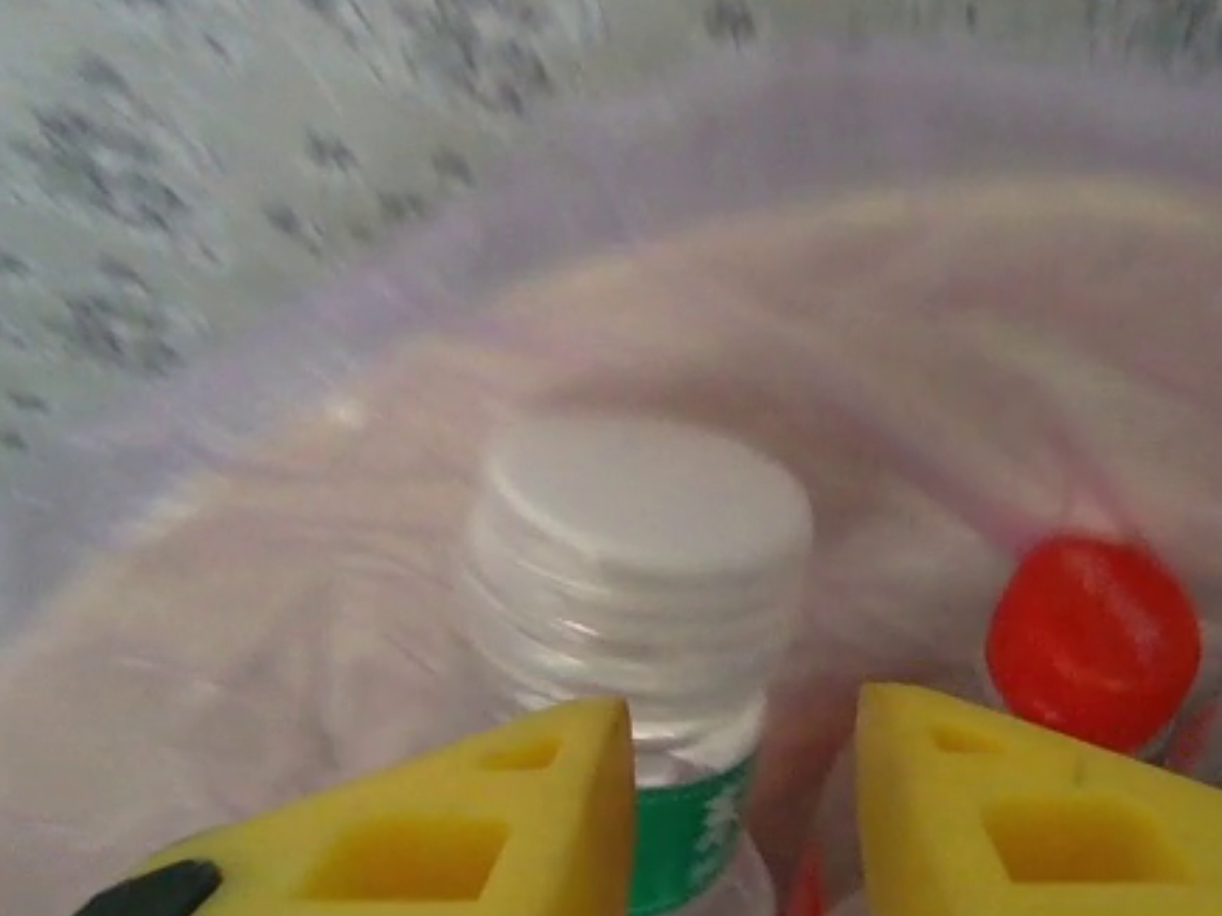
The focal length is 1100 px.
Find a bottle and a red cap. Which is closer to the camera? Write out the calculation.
Bottle: pixel (639, 546), depth ≈ 11.7 cm
Red cap: pixel (1096, 625), depth ≈ 15.6 cm
Compare the depths: 11.7 < 15.6
Closer: bottle
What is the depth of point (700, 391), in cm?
13.8
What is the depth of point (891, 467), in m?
0.155
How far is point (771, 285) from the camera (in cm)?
12.4
